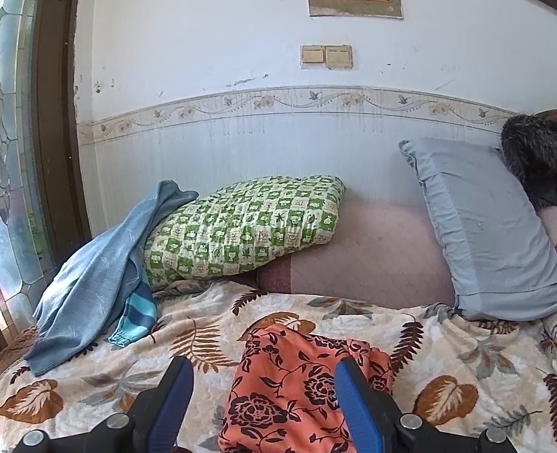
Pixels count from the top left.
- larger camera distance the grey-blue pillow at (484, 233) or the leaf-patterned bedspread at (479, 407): the grey-blue pillow
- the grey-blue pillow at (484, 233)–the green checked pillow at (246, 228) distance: 0.591 m
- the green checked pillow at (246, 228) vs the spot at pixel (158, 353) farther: the green checked pillow at (246, 228)
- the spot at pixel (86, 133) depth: 1.135 m
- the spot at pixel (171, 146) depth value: 1.118 m
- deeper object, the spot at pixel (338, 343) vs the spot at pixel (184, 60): the spot at pixel (184, 60)
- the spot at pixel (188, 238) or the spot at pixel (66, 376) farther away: the spot at pixel (188, 238)
